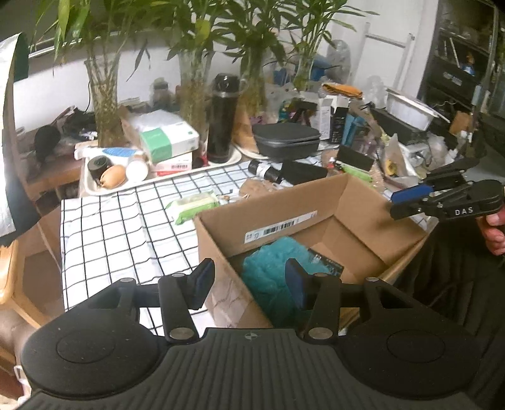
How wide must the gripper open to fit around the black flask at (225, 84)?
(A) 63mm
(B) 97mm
A
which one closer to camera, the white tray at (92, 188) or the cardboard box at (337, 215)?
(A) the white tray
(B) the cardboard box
B
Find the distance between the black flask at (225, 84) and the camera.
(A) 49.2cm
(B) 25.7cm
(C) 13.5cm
A
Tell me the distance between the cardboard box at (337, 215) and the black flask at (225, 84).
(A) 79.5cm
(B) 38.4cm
B
